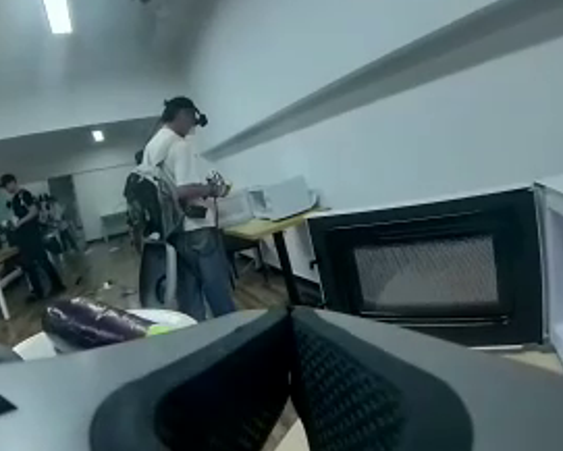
Q1. What's the depth of the spot at pixel x=337, y=181 in this frame in feet?
A1. 6.7 feet

Q2. Let me know the depth of the spot at pixel x=59, y=169. [feet]
A2. 15.3 feet

Q3. Is the spot at pixel x=202, y=65 further away from the camera than the spot at pixel x=412, y=82? Yes or no?
A3. yes

Q4. need distance the spot at pixel x=59, y=169 to the spot at pixel x=412, y=82
[feet]
A4. 18.2 feet

Q5. In this picture, how far from the camera is the spot at pixel x=374, y=289 in feet?
A5. 1.7 feet

Q6. If you measured from the camera, would the spot at pixel x=300, y=167 or the spot at pixel x=443, y=300 be closer?
A6. the spot at pixel x=443, y=300

Q7. The spot at pixel x=374, y=289 to the spot at pixel x=300, y=167, how far in feet?
A7. 6.4 feet

